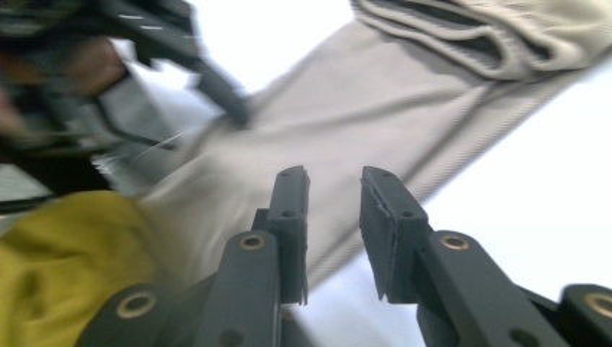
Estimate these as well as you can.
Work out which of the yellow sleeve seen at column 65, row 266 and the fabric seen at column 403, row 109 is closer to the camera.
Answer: The fabric
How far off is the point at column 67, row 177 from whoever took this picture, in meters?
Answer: 0.400 m
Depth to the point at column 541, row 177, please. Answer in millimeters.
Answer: 132 mm
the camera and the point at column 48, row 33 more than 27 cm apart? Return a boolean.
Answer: False
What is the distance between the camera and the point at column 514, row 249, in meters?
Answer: 0.119 m
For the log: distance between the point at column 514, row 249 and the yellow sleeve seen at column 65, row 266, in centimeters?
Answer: 30.7 cm
